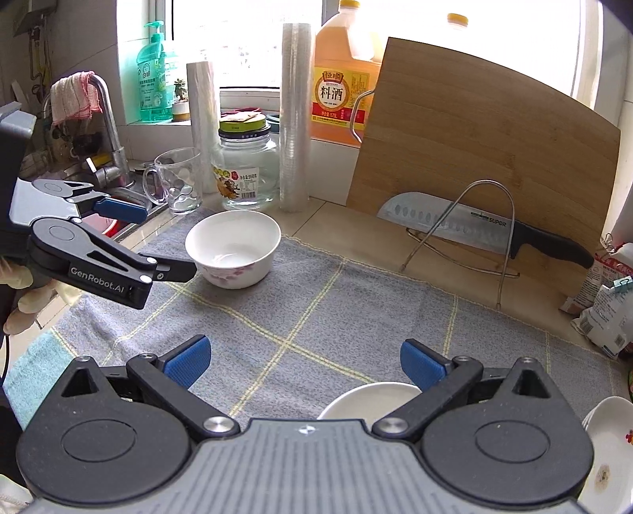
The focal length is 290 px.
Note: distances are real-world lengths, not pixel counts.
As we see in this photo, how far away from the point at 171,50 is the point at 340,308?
0.72 m

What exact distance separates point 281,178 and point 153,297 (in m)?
0.26

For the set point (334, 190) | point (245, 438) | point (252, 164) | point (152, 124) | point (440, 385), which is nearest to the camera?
point (245, 438)

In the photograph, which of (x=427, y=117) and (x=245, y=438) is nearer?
(x=245, y=438)

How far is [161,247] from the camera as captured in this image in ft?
1.25

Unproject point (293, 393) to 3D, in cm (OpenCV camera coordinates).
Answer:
(-1.1, 10.6, 24.2)

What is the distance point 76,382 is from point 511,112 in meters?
0.43

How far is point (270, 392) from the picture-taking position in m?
0.24

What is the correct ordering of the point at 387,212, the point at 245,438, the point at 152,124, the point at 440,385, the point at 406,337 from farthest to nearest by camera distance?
the point at 152,124 → the point at 387,212 → the point at 406,337 → the point at 440,385 → the point at 245,438

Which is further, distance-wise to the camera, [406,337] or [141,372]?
[406,337]

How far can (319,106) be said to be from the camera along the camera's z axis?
0.41 m

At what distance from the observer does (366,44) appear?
1.096 feet

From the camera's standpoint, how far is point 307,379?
0.828ft

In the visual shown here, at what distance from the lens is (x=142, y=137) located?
0.62 meters

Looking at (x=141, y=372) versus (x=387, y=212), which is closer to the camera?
(x=141, y=372)

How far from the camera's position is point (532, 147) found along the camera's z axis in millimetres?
250

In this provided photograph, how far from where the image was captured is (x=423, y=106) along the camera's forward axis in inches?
11.67

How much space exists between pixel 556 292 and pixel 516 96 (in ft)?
0.99

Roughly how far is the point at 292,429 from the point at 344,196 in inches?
17.91

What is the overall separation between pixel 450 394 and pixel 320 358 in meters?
0.21

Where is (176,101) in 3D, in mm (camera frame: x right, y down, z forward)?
(-302, -396, 554)

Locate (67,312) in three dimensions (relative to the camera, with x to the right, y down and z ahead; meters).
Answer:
(-0.304, 0.052, 0.281)

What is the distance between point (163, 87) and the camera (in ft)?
1.77
